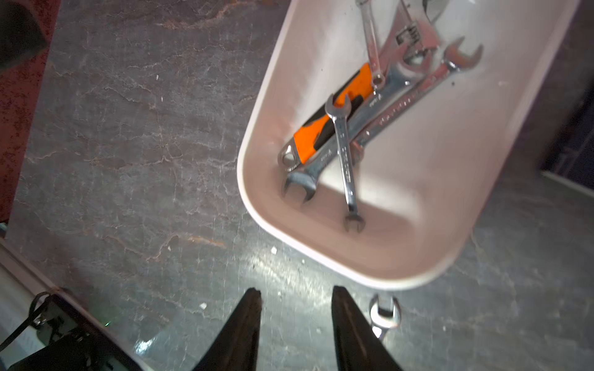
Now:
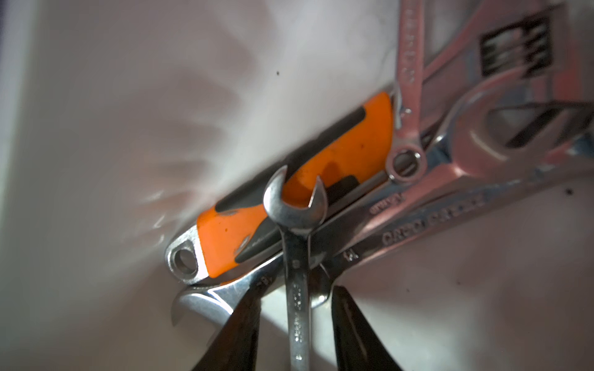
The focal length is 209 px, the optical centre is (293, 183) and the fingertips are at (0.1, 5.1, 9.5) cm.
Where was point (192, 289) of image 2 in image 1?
[293, 171]
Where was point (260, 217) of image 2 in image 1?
[323, 122]
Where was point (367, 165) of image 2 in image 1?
[364, 89]
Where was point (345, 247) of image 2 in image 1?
[362, 127]
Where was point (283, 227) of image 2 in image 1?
[335, 117]
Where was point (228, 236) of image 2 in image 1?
[309, 136]
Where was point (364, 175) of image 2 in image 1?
[364, 94]
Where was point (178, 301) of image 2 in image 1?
[287, 177]
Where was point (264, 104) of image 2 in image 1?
[317, 84]
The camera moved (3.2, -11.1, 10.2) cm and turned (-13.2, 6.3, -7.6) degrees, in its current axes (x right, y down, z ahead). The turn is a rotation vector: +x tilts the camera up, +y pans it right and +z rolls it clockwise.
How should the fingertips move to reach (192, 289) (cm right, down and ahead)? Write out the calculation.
Match in image 1: (293, 171)
Lens distortion: small
Corrected for the turn = (293, 171) rotated by (13.2, -6.3, 7.6) degrees = (274, 120)
Parallax in y = 120 - 289 = -169 px
Pixels from centre = 120 - 183 = -63 px
Depth = (focal length · move down - pixels from centre · move ahead) / parallax = (209 · (-11.1) - (-63) · 10.2) / (-169) = (-2319.9 - (-642.6)) / (-169) = -1677.3 / (-169) = 9.9 cm
Right of the camera ≈ -4.8 cm
Down from the camera ≈ 4.7 cm
From the fingertips = (right, down, depth) - fingertips = (-4.8, 4.7, 9.9) - (0.1, 5.1, 9.5) = (-4.9, -0.4, 0.4) cm
Between the fingers? maybe
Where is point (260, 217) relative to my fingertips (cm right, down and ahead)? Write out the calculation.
Match in image 1: (323, 122)
Lens distortion: small, but non-square pixels can throw off triangulation
Estimated depth ≈ 8.9 cm
Right of the camera = (x - centre x) · depth / focal length = (260 - 293) · 8.9 / 209 = -1.4 cm
Down from the camera = (y - centre y) · depth / focal length = (217 - 183) · 8.9 / 209 = 1.4 cm
From the fingertips = (right, down, depth) - fingertips = (-1.4, 1.4, 8.9) - (0.1, 5.1, 9.5) = (-1.5, -3.7, -0.6) cm
Between the fingers? no
